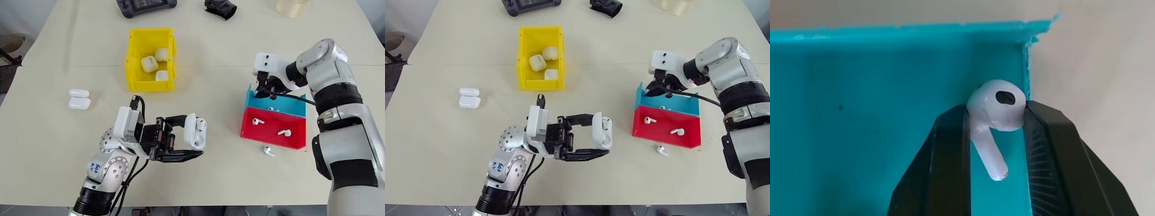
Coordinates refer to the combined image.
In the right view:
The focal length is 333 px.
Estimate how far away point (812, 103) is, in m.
0.108
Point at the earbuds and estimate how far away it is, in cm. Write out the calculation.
Pixel: (995, 110)
Edges: (981, 158), (1005, 80)
Apparent size = sqrt((1005 - 981)^2 + (158 - 80)^2) = 82 px
Physical size: about 2.5 cm
Distance = focal length * physical size / apparent size = 333 * 2.5 / 82 = 10.2 cm
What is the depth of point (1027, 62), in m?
0.119
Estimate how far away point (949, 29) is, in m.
0.092
